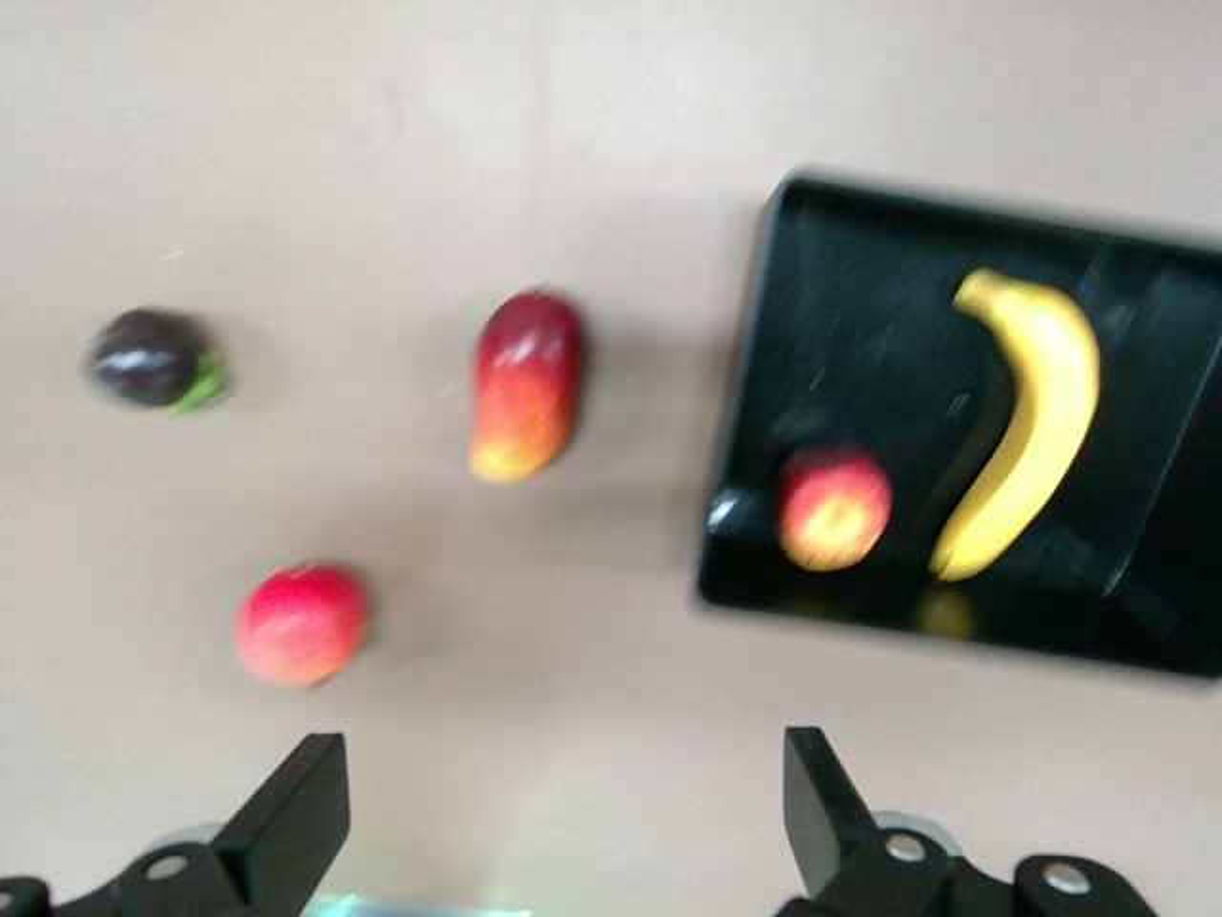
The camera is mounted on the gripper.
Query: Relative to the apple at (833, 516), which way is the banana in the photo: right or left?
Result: Right.
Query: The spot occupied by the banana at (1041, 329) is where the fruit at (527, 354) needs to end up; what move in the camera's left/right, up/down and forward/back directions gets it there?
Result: Right 11.6 inches, then up 0.6 inches, then back 0.2 inches.
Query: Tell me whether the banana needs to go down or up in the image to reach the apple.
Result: Down.
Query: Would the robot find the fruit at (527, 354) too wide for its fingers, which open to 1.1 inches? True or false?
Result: True.
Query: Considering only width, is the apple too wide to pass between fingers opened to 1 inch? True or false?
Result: True.
